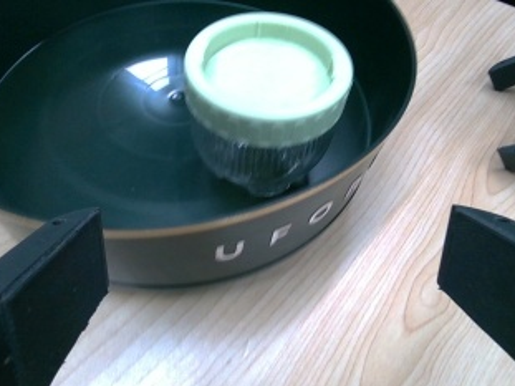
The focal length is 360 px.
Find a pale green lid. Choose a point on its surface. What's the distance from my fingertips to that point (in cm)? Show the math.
Where the fingertips would meet: pixel (264, 222), depth ≈ 11.4 cm
Pale green lid: pixel (274, 110), depth ≈ 15.5 cm
Ahead = object depth − fingertip depth = 15.5 − 11.4 = 4.1 cm
Right of the fingertips ≈ 0.8 cm
Down from the fingertips ≈ -4.6 cm
Total distance = √(ahead² + right² + down²) = √(4.1² + 0.8² + (-4.6)²) = 6.2 cm
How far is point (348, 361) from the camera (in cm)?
19.3
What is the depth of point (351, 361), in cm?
19.3
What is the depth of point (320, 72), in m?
0.177
